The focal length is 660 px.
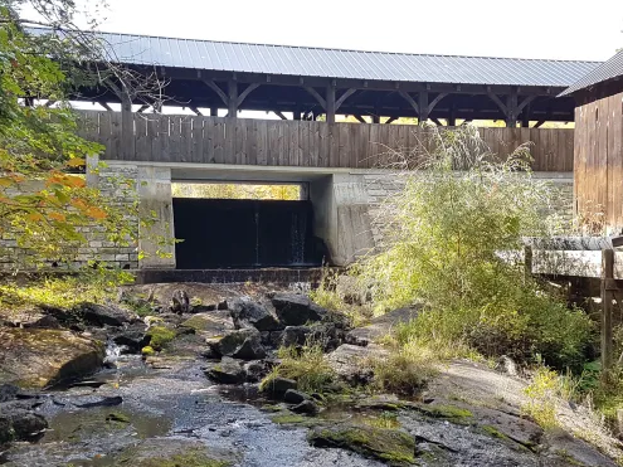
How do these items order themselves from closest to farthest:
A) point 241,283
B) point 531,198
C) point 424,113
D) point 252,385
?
1. point 252,385
2. point 531,198
3. point 241,283
4. point 424,113

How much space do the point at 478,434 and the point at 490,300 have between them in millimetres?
3570

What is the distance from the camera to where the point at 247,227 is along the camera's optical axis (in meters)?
19.1

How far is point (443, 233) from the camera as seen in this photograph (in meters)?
8.88

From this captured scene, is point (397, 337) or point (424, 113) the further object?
point (424, 113)

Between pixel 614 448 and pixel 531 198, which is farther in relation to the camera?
pixel 531 198

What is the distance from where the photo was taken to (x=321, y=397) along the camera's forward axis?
21.0 ft

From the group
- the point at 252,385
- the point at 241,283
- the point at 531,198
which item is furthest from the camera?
the point at 241,283

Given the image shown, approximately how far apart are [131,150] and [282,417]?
464 inches

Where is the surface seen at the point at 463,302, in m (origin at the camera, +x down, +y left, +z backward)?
(0.92, -2.04, -8.69)

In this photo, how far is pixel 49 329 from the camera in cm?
882

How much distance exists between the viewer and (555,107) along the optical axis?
847 inches

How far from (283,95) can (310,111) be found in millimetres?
1792

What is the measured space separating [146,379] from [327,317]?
368cm

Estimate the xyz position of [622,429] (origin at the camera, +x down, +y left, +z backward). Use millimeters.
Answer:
(1837, -2910, -6016)

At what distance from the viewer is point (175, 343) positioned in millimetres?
9865

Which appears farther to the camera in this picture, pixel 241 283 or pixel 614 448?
pixel 241 283

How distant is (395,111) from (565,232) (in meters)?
10.4

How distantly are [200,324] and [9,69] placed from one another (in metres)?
7.12

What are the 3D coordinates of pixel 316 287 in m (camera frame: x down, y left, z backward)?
(1.27, -0.12, -15.32)

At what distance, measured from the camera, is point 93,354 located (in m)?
7.97

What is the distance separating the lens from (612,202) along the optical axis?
1227 centimetres

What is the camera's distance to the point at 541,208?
1079 cm
